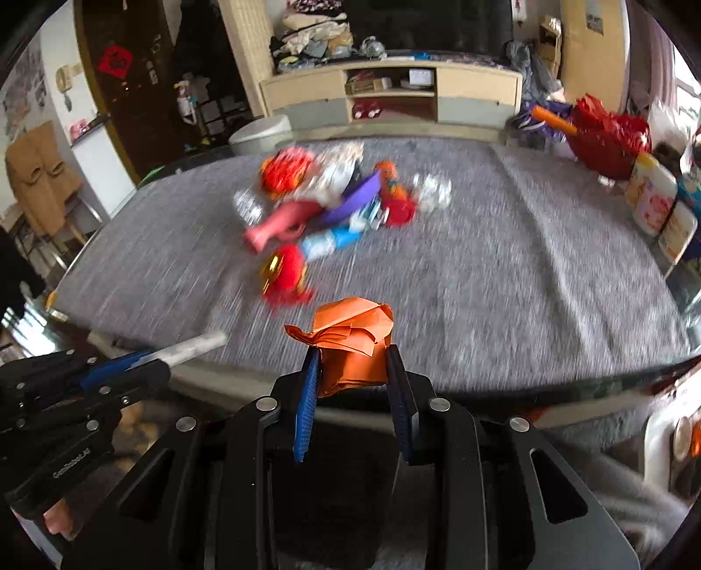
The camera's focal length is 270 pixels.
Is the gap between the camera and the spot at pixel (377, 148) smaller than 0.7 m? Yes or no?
Yes.
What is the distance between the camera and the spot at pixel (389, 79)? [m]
Around 1.218 m.
